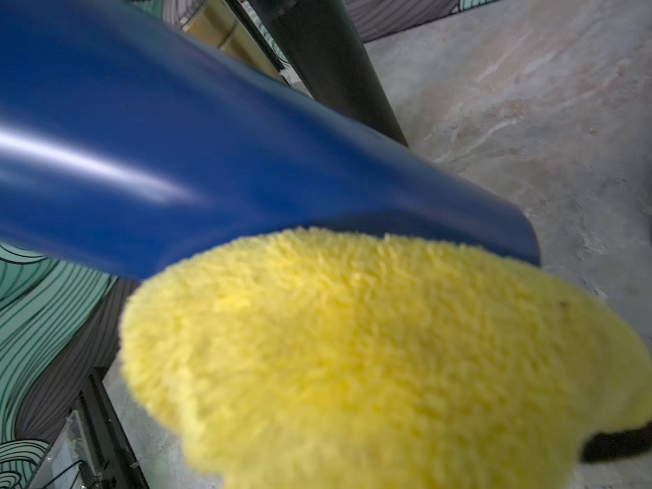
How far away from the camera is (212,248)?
63mm

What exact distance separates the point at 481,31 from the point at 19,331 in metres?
0.829

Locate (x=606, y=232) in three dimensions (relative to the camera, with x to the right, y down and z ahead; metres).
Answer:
(0.213, -0.008, 0.200)

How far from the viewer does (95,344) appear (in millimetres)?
552

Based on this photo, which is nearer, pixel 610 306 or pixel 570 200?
pixel 610 306

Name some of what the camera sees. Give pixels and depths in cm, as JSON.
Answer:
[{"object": "blue thermos", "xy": [148, 148], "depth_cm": 5.9}]

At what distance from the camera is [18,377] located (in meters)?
0.484

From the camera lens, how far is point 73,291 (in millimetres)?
517

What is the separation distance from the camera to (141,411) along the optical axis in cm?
41.7

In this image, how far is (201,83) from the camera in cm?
6.4

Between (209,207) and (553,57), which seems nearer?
(209,207)

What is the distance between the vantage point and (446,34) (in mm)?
394

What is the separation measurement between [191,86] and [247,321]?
0.167 ft

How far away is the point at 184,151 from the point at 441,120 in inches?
13.63

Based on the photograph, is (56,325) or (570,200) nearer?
(570,200)

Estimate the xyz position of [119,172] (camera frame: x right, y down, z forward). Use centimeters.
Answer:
(-4.3, -1.4, 5.9)

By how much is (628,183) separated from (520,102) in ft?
0.419

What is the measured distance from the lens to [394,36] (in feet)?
1.519
